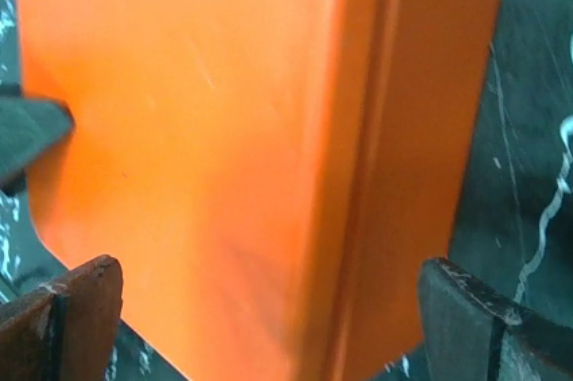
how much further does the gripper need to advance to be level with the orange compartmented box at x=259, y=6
about 4.2 centimeters
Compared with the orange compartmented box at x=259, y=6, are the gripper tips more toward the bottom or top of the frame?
bottom
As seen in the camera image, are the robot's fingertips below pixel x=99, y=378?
no
